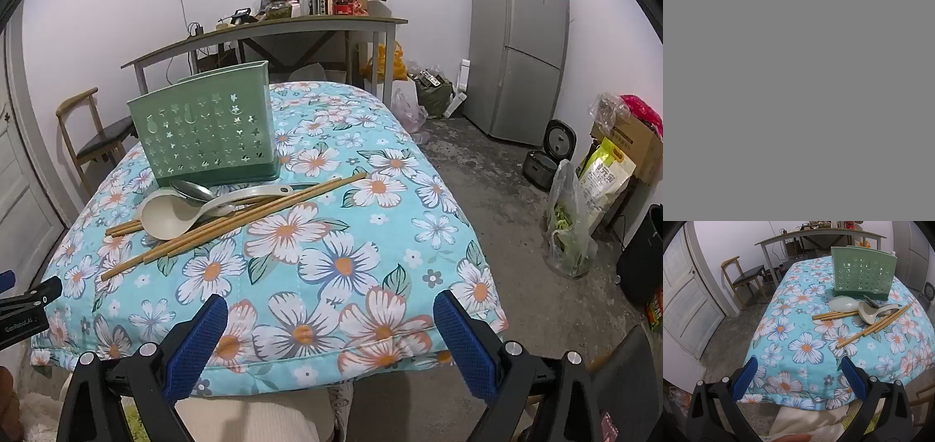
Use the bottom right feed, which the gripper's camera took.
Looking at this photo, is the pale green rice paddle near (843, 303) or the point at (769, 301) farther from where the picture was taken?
point at (769, 301)
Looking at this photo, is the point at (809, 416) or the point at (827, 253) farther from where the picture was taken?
point at (827, 253)
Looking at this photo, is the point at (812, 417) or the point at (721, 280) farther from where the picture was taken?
point at (721, 280)
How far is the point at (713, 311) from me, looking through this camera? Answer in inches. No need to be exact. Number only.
43
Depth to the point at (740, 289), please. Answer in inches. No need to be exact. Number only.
48
